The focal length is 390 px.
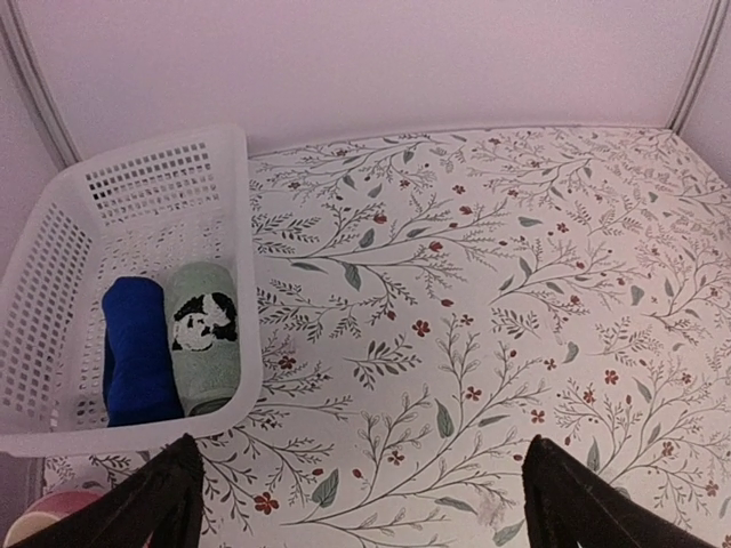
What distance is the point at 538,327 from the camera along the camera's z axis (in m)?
0.35

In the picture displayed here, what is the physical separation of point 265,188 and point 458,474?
40.1 centimetres

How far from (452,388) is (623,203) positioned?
0.39 m

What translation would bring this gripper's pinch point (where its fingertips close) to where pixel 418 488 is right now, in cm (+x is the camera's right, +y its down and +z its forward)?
(4.3, 11.9, 17.4)

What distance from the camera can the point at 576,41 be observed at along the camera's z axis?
0.50 metres

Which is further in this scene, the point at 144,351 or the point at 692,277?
the point at 692,277

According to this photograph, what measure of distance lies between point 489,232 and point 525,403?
0.676 ft

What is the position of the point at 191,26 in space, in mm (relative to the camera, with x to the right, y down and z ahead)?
(-217, -307, 397)

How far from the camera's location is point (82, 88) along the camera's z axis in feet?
1.34

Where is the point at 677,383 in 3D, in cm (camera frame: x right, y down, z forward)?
(32.9, 12.0, 30.2)

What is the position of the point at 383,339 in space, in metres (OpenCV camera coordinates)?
(0.019, 0.066, 0.353)

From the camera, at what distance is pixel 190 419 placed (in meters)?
0.20

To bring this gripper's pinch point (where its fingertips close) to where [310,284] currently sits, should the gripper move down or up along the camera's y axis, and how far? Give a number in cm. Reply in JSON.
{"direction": "up", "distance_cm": 3.5}

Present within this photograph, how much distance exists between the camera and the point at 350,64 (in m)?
0.49

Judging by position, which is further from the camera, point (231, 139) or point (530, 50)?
point (530, 50)

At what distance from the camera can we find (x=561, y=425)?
0.29m

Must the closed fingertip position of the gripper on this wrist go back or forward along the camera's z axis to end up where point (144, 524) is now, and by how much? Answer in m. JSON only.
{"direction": "back", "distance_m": 0.032}

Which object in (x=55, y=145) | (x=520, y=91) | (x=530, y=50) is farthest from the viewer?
(x=520, y=91)

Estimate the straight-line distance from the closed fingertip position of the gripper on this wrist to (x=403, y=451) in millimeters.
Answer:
218

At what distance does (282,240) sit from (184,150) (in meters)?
0.16

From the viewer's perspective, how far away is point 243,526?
0.811 feet

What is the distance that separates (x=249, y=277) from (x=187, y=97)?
0.35m

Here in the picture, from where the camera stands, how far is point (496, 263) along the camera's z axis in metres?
0.41

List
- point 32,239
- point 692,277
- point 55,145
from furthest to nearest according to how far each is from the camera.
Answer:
point 55,145 → point 692,277 → point 32,239

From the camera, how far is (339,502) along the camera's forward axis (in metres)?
0.26

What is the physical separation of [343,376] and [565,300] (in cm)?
24.4

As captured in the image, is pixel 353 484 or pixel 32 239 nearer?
pixel 353 484
